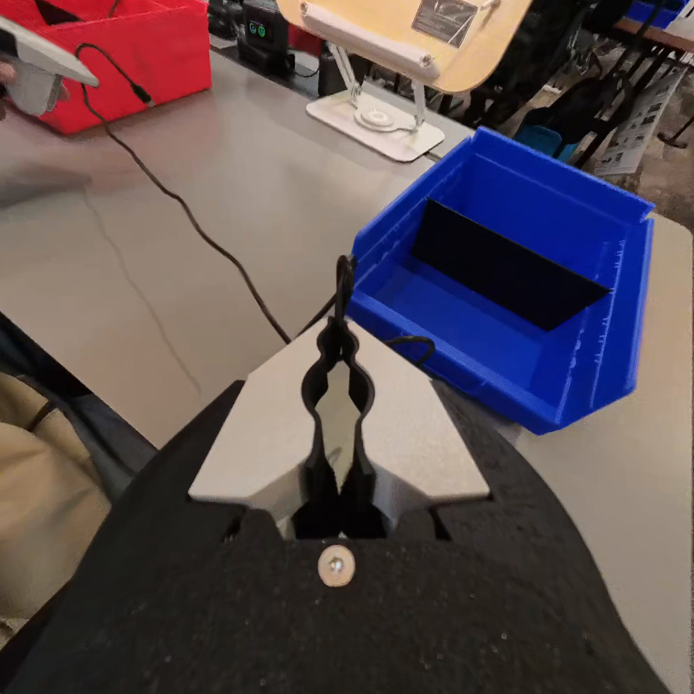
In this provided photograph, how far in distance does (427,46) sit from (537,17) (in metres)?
1.450

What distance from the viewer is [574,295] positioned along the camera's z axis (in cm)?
31.1

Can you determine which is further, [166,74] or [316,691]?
[166,74]

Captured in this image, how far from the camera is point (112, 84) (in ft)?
1.376

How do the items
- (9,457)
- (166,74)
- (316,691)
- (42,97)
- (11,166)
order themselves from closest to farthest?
(316,691) → (9,457) → (42,97) → (11,166) → (166,74)

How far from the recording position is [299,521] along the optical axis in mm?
217

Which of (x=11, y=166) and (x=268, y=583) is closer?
(x=268, y=583)

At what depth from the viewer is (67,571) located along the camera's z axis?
22.9 centimetres

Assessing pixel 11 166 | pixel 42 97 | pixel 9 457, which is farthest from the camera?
pixel 11 166

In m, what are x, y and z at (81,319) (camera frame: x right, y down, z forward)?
(-0.239, -0.025, 0.274)

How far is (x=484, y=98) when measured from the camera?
2131 millimetres

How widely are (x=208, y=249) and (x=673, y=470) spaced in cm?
51.3

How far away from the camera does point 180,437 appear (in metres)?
0.075

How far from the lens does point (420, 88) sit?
1.553 ft

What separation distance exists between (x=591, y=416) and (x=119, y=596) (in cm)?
38.1

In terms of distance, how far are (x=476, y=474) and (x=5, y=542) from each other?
320 millimetres

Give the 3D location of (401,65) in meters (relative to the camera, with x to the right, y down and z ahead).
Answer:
(0.071, -0.369, 0.414)

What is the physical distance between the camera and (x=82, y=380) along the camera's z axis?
9.64 inches

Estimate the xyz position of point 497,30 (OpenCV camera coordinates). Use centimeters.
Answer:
(17.8, -37.4, 37.6)

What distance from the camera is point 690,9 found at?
2803 mm

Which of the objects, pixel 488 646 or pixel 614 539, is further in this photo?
pixel 614 539

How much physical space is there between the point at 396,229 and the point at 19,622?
16.03 inches

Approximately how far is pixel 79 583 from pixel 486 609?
0.065 metres
